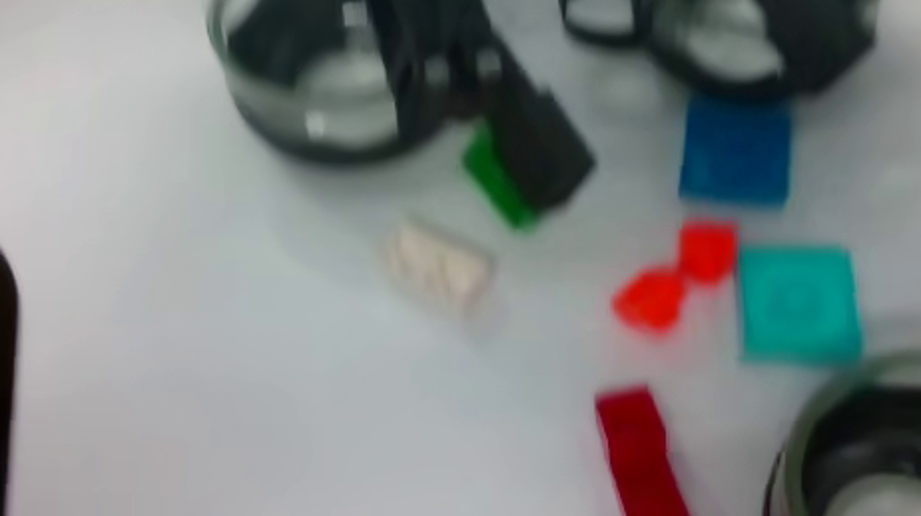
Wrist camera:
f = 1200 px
gripper opening for the blue block @ 734,142 (centimetres): 3
the blue block @ 734,142 depth estimate (centimetres): 37
